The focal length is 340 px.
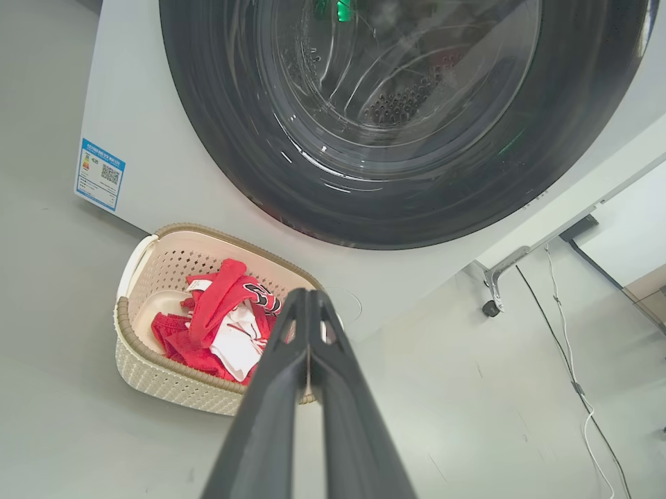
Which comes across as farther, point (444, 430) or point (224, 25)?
point (444, 430)

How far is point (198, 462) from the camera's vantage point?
0.405 metres

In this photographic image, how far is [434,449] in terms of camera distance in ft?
2.460

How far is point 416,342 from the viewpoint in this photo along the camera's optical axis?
0.934 meters

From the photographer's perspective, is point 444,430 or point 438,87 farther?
point 444,430

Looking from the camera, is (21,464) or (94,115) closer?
(21,464)

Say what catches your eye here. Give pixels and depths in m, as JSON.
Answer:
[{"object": "clothes", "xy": [216, 319], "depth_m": 0.393}, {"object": "basket", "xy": [147, 360], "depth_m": 0.323}, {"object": "door", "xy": [564, 138], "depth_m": 0.384}]

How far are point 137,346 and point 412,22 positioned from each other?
44.8cm

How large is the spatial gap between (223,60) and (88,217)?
305 mm

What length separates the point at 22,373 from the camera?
1.081 ft

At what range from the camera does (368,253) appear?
519 mm

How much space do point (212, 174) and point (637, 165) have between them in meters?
1.135

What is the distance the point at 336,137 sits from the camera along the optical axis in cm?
44.0

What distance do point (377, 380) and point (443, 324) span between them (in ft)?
1.410

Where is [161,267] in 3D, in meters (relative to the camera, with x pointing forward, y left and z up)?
(0.451, 0.234, -0.026)

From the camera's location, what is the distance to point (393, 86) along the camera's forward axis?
421mm

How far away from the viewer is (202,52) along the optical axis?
0.369 meters

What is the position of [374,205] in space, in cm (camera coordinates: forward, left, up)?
(44.2, -5.4, 5.6)
